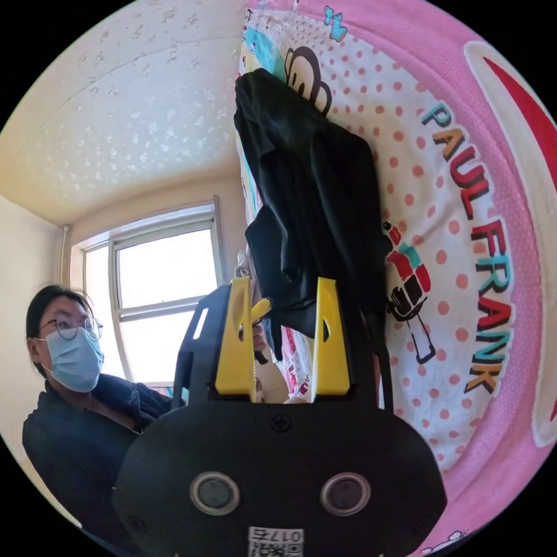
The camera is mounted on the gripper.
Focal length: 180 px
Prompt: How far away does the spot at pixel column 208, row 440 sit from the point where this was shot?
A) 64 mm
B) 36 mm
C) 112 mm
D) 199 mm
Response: B

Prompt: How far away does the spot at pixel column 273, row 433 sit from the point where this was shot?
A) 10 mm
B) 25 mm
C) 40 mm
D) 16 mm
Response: C

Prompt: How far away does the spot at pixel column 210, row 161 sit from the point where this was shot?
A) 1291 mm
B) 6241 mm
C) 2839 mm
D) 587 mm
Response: A

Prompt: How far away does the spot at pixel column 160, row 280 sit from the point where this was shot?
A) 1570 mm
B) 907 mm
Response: A

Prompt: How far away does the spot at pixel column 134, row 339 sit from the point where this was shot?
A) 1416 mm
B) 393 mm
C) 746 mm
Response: A

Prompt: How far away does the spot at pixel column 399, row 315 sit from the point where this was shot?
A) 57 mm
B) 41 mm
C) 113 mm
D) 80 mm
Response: C

